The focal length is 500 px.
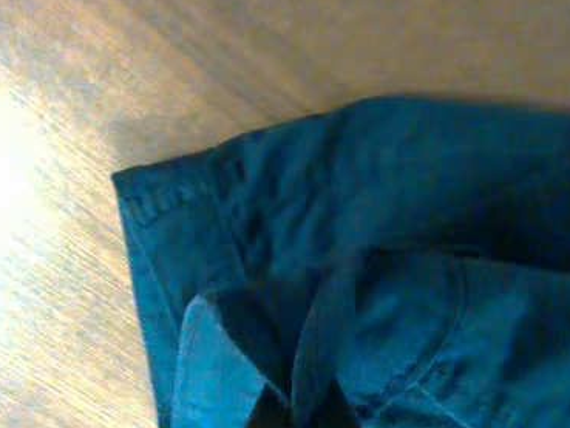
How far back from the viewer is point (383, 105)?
0.23 meters

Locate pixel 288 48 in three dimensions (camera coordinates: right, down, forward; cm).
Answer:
(0.2, -7.6, 23.0)

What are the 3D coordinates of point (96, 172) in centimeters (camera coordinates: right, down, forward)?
(-8.9, -2.0, 24.1)

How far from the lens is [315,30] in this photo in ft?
0.75

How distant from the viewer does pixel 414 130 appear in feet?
0.77

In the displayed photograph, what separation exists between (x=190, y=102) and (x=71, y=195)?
2.85 inches

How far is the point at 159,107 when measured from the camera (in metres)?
0.23

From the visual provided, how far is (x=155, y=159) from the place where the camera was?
0.24 metres

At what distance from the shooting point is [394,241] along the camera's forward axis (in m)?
0.24

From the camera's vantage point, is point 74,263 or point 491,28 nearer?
point 491,28

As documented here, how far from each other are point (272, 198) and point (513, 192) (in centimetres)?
11.7

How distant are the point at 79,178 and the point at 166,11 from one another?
3.43 inches

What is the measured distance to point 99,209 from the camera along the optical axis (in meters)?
0.24

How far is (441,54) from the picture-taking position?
0.23m

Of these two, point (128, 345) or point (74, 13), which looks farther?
point (128, 345)

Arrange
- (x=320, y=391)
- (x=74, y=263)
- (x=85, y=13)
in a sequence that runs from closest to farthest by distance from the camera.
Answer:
1. (x=320, y=391)
2. (x=85, y=13)
3. (x=74, y=263)

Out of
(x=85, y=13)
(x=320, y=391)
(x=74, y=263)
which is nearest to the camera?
(x=320, y=391)

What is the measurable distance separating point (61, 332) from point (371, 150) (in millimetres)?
179

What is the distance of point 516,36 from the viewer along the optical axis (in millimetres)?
228

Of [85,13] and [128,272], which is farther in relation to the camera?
[128,272]

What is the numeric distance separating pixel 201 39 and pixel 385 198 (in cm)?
11.3

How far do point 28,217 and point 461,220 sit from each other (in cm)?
20.9

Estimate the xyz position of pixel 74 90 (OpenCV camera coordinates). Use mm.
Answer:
(-96, -57, 234)
